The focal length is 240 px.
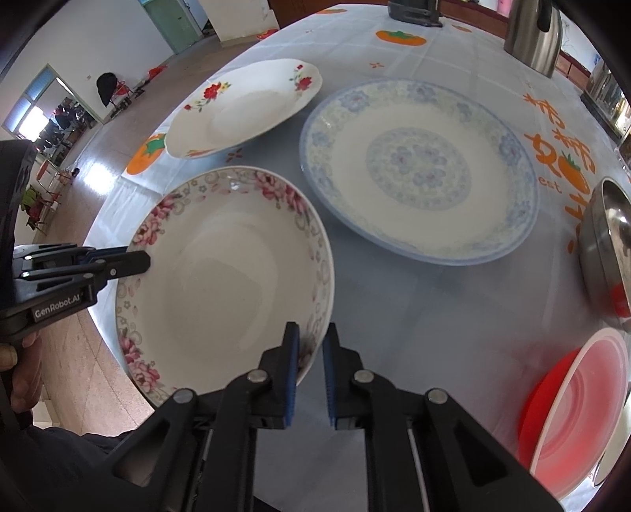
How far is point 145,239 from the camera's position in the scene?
0.169m

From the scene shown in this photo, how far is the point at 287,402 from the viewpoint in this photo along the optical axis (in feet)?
0.229

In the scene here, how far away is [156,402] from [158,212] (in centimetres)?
14.6

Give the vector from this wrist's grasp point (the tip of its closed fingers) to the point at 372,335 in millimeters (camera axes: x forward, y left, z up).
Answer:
(6, -36, -2)

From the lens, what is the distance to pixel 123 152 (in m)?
1.992

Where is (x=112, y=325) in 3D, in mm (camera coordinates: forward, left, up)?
(183, 202, -58)

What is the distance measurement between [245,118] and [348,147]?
0.131 metres

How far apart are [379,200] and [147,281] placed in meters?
0.192

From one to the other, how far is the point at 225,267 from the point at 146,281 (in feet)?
0.255

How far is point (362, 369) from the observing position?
3.25 inches

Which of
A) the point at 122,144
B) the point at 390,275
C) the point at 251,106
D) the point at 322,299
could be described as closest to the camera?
the point at 322,299

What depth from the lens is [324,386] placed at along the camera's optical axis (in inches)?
5.19

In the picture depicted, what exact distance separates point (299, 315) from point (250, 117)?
214 millimetres

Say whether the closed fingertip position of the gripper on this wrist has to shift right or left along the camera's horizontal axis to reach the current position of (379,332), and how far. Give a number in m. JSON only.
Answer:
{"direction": "right", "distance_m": 0.041}

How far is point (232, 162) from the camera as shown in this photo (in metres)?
0.204

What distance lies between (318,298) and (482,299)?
10.6 centimetres

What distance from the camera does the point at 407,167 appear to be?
0.158 metres

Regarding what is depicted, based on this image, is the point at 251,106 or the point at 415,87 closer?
the point at 415,87

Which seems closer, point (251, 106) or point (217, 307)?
point (217, 307)

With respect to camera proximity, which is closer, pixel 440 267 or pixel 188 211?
pixel 440 267

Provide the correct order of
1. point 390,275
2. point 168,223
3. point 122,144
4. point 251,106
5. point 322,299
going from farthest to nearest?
point 122,144, point 251,106, point 168,223, point 390,275, point 322,299

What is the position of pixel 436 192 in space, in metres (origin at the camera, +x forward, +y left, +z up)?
(0.148, -0.090, 0.055)

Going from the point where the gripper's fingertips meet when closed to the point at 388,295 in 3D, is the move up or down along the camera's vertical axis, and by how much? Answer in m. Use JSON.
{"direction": "up", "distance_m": 0.021}

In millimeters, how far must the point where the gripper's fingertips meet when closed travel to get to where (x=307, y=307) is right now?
17

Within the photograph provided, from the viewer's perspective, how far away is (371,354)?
0.432 ft

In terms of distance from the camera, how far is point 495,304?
0.121 m

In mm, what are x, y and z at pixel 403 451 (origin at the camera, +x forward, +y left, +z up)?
(44, -24, -46)
